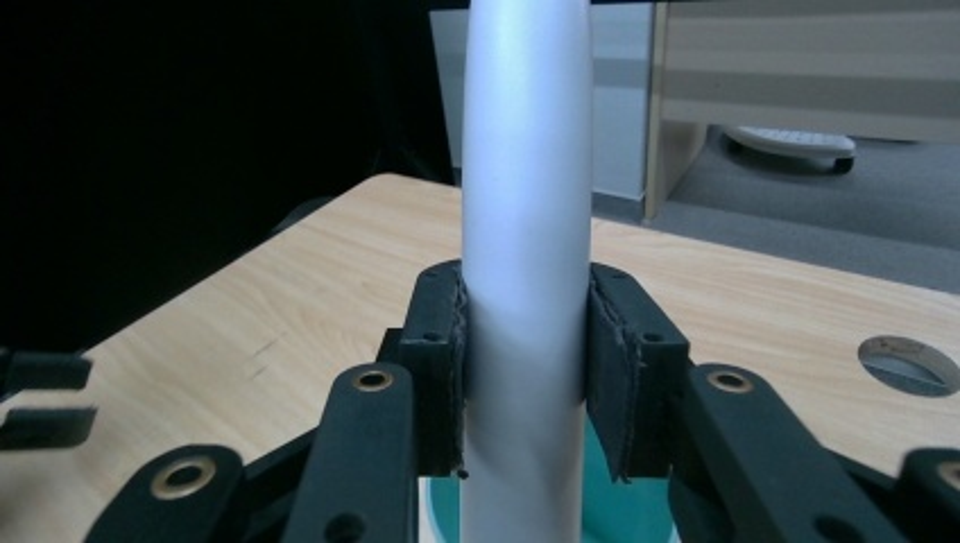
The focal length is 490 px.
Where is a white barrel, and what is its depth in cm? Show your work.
Location: (528, 100)
Endpoints: (463, 270), (588, 272)
Apparent size = √((588 - 463)² + (272 - 270)²) = 125 px
Real size ≈ 2.3 cm
Distance from the camera = focal length × real size / apparent size = 490 × 2.3 / 125 = 9.0 cm
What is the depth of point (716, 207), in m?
1.534
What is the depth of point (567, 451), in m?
0.093
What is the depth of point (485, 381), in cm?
9.0
